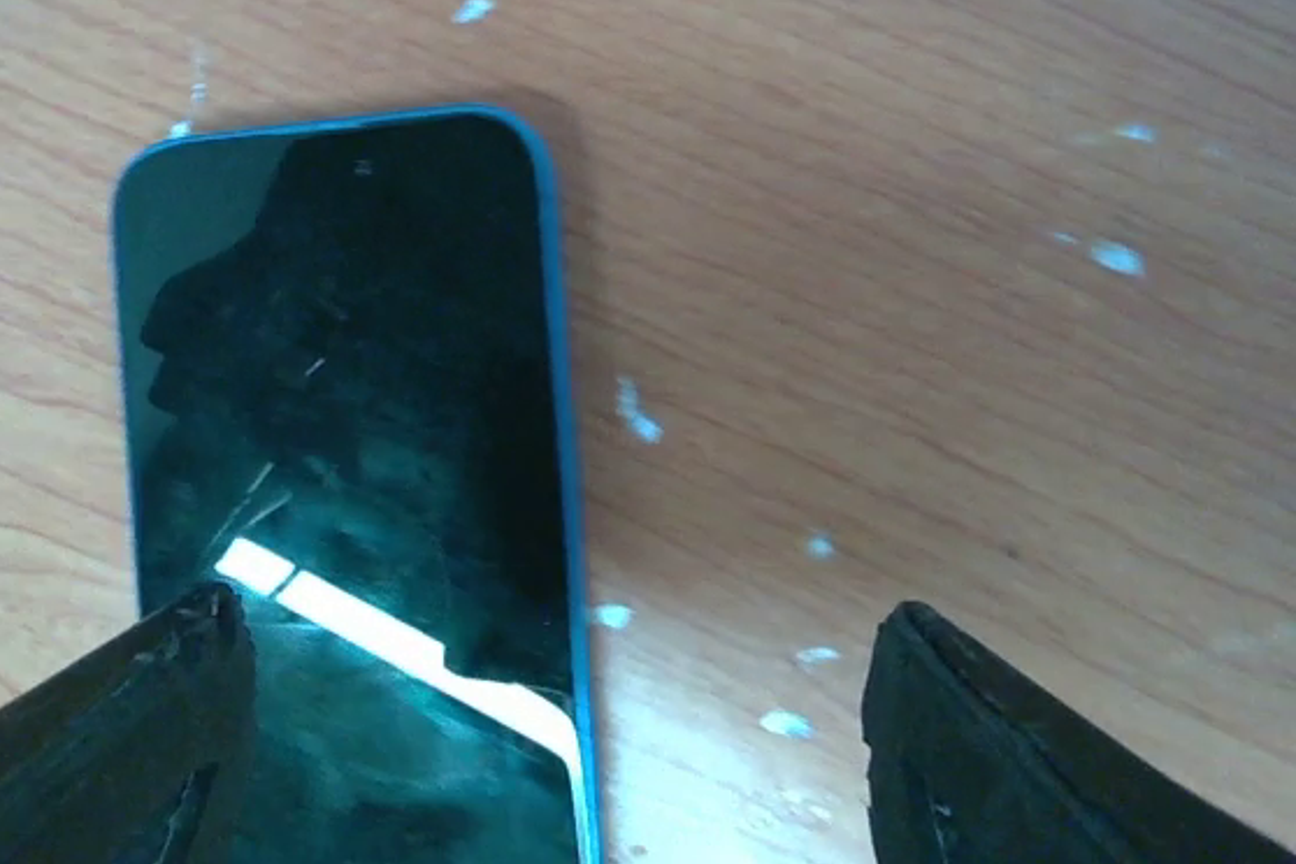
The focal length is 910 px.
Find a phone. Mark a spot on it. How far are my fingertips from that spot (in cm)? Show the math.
Where the fingertips would meet: pixel (565, 630), depth ≈ 9.6 cm
Phone: pixel (344, 335), depth ≈ 13.7 cm
Ahead = object depth − fingertip depth = 13.7 − 9.6 = 4.1 cm
Right of the fingertips ≈ -3.3 cm
Down from the fingertips ≈ -3.0 cm
Distance = √(ahead² + right² + down²) = √(4.1² + (-3.3)² + (-3.0)²) = 6.1 cm
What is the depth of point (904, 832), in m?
0.09
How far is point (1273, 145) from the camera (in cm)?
12.7
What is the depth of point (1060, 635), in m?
0.13
